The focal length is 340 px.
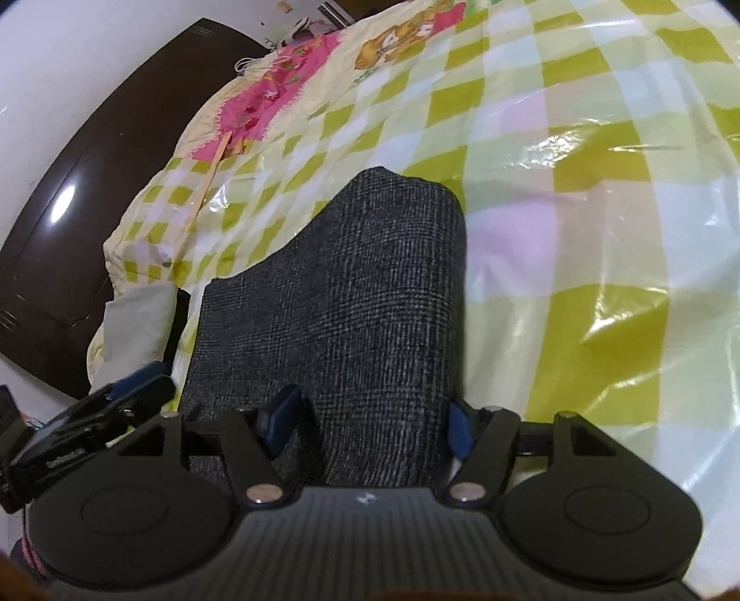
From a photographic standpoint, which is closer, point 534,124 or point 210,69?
point 534,124

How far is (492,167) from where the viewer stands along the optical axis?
18.1cm

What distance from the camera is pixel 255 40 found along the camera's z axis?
1.14 metres

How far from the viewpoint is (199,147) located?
0.80 m

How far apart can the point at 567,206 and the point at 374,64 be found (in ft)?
1.89

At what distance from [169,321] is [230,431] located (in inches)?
18.76

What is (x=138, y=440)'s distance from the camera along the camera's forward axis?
0.07m

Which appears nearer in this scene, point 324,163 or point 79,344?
point 324,163

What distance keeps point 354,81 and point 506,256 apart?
591 mm

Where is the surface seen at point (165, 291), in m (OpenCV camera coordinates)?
(-0.313, -0.037, 0.479)

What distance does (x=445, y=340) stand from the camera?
132 mm

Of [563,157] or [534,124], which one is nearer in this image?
[563,157]

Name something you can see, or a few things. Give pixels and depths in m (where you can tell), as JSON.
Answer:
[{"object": "pale grey folded cloth", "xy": [134, 319], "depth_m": 0.483}, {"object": "dark headboard", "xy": [56, 208]}, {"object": "thin wooden stick", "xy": [212, 171], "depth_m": 0.764}]

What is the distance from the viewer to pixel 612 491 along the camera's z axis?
0.05 meters

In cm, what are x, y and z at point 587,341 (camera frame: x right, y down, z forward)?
(8.4, 1.0, 11.2)

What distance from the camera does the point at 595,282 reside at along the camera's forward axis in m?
0.12

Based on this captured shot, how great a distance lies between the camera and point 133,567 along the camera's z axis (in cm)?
3.2

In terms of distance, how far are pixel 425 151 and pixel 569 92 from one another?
118 mm
